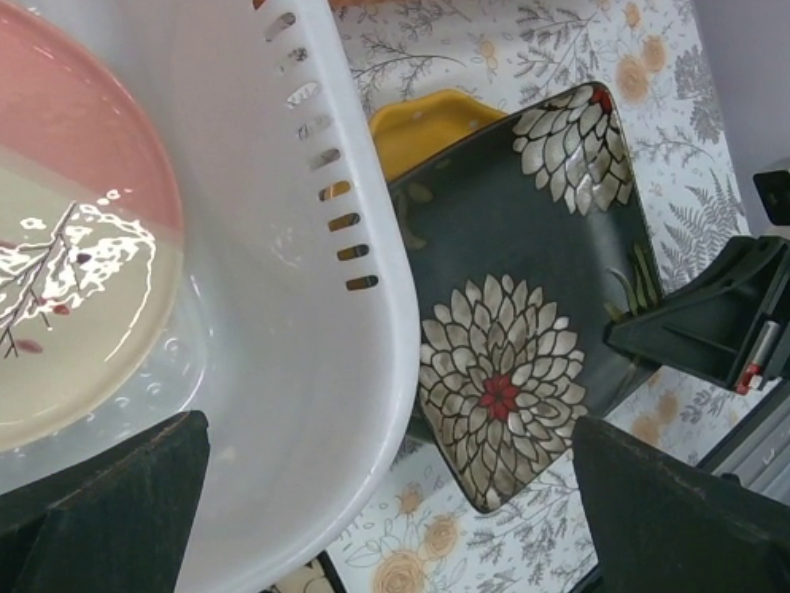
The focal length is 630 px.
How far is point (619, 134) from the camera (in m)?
0.361
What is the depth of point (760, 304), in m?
0.383
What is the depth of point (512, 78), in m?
0.452
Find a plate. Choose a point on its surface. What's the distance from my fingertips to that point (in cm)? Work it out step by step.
Where the fingertips would meet: pixel (388, 427), depth ~ 14.9 cm
Plate: pixel (42, 204), depth ~ 29.2 cm
Ahead = object depth - fingertip depth = 29.2 - 14.9 = 14.3 cm
Right of the fingertips ~ -16.5 cm
Down from the fingertips ~ -8.8 cm
Distance = sqrt(ahead**2 + right**2 + down**2) = sqrt(14.3**2 + (-16.5)**2 + (-8.8)**2) = 23.5 cm
